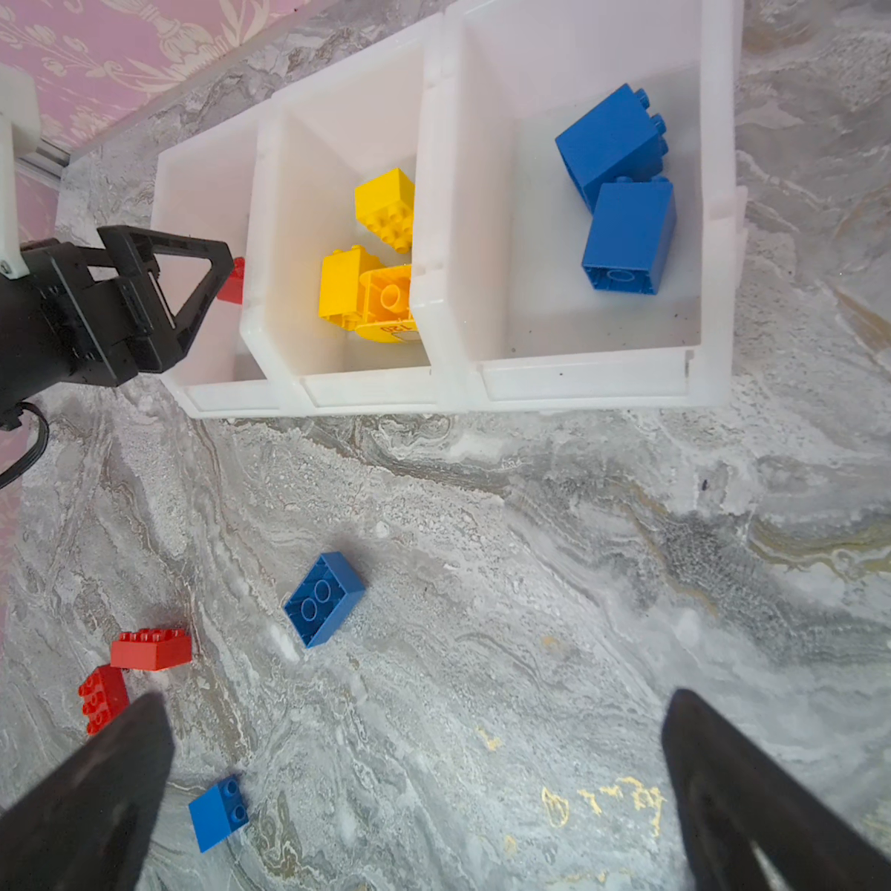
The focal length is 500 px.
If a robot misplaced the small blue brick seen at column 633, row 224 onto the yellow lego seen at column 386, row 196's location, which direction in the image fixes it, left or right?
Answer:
Right.
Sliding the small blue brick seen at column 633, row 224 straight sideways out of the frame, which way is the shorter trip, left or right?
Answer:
Right.
